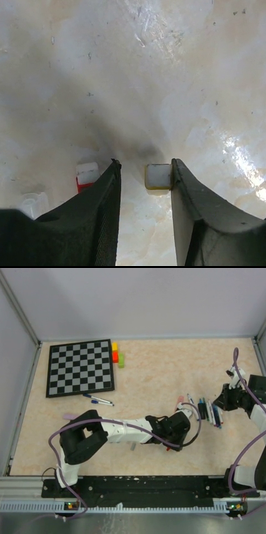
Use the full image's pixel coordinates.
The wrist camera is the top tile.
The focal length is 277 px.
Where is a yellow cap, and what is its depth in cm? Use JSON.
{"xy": [158, 176], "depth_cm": 14.8}
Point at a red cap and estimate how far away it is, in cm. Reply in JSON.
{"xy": [87, 175], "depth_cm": 14.6}
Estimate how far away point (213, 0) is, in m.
0.137
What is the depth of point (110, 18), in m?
0.125
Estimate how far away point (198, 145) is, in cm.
16.5
